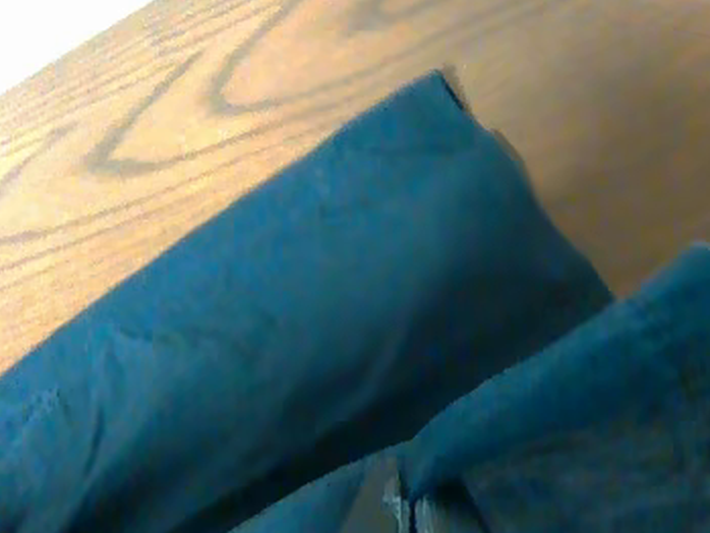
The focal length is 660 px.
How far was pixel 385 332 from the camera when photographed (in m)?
0.32

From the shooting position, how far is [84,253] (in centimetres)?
43.2

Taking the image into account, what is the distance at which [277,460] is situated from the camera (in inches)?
13.06

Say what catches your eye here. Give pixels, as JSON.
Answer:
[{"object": "fabric", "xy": [619, 407]}]

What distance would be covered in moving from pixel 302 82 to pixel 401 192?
0.331ft

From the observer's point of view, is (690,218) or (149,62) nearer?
(690,218)

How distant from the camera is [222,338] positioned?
0.36 meters

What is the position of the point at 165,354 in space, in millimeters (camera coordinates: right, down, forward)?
(-104, 49, 376)

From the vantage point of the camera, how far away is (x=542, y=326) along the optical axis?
0.972 feet

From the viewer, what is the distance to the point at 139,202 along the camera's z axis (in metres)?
0.42

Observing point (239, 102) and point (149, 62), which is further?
point (149, 62)

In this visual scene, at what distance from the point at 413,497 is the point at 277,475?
265mm

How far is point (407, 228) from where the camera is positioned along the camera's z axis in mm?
335

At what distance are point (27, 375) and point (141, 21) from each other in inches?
9.63

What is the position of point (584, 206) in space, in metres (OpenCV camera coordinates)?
(0.109, -0.028, 0.306)

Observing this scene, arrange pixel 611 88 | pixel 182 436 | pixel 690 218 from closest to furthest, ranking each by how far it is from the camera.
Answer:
pixel 690 218, pixel 611 88, pixel 182 436

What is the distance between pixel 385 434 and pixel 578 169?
157 mm

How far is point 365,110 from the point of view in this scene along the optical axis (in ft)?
1.21
